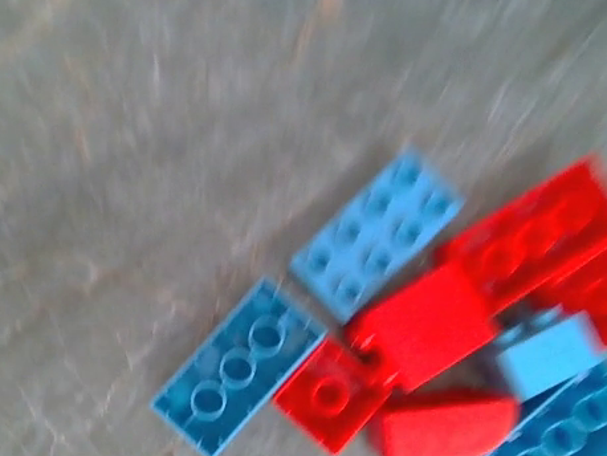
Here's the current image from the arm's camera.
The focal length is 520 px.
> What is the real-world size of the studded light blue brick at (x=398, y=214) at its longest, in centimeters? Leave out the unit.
6.7
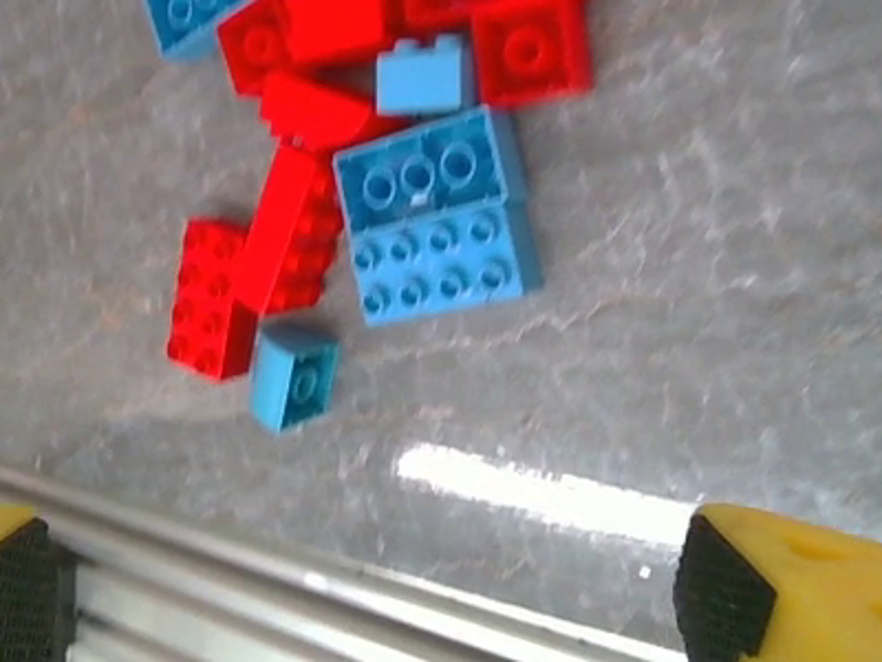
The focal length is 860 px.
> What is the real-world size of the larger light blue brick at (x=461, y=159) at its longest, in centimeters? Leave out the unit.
6.7
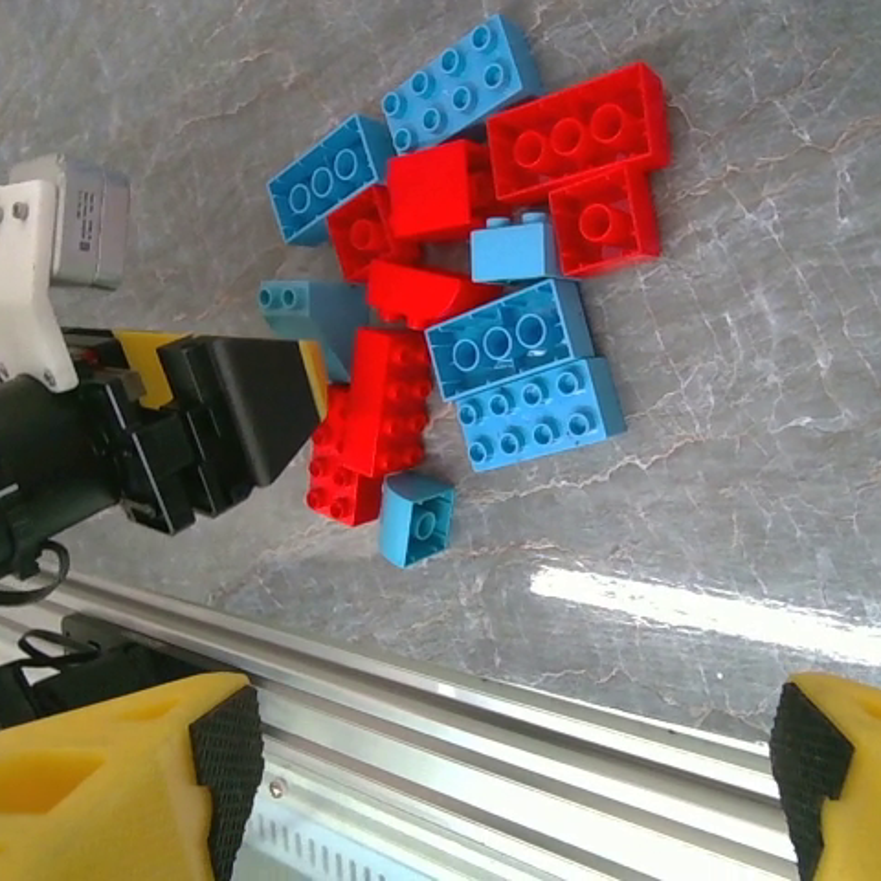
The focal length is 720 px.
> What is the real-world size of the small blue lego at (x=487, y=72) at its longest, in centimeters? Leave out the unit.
6.6
